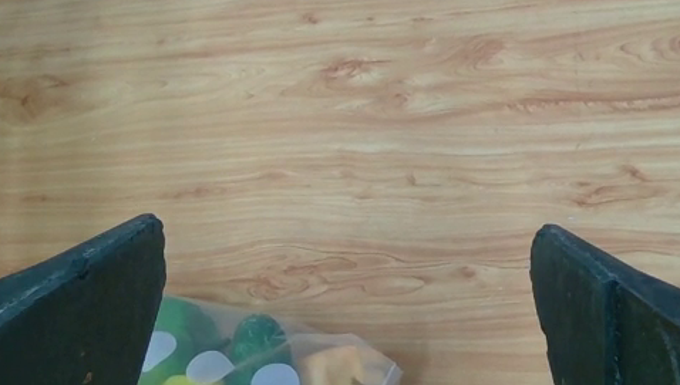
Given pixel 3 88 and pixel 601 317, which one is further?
pixel 3 88

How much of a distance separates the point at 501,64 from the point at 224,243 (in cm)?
26.6

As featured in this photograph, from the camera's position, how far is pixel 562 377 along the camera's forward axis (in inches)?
4.88

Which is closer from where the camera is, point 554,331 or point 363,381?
point 554,331

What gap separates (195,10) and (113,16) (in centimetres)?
9.1

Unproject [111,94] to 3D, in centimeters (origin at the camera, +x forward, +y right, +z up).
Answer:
(57.6, -21.3, 9.2)

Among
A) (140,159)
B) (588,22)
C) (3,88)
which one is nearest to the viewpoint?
(588,22)

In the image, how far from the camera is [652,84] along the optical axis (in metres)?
0.455

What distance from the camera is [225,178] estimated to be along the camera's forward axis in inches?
19.99

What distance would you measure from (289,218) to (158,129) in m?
0.158

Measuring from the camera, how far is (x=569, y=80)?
473mm

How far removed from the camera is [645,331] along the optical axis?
0.085 m

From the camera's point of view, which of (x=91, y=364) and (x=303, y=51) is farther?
(x=303, y=51)

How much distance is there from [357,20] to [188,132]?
18.1 cm

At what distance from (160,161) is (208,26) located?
147 millimetres

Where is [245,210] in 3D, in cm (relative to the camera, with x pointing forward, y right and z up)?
(49.0, -7.4, -1.4)

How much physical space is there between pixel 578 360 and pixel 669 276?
33.1 cm

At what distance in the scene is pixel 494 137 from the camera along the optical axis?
467 millimetres

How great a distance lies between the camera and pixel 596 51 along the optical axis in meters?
0.478

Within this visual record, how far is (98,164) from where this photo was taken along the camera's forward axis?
1.784ft

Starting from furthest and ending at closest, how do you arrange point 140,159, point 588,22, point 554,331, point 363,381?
point 140,159, point 588,22, point 363,381, point 554,331

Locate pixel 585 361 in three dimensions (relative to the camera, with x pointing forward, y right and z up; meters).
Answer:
(0.109, 0.044, -0.030)

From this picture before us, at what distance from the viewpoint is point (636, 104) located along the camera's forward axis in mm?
451
